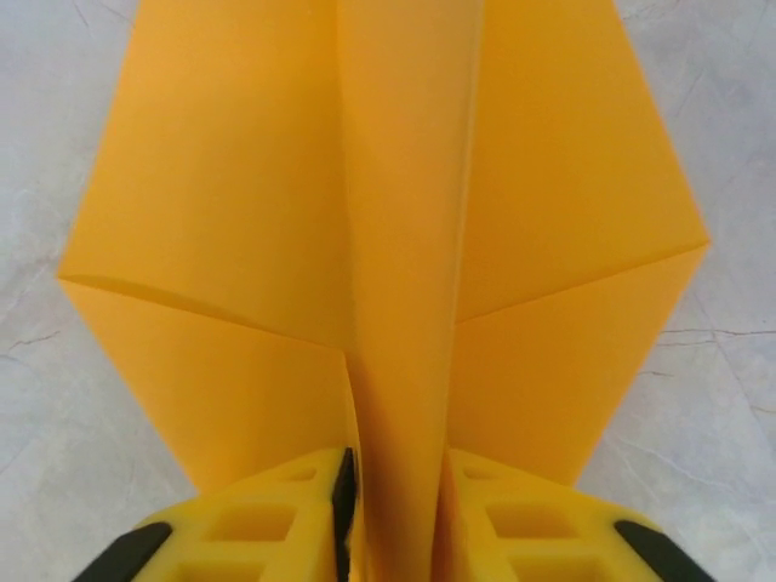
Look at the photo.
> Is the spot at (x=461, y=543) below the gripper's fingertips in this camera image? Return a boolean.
true
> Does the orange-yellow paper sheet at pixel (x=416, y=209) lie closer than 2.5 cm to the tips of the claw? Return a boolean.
false
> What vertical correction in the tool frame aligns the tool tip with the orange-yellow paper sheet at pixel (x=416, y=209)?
up by 4.8 cm
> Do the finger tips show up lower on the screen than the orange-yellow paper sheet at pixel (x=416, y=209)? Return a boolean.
true
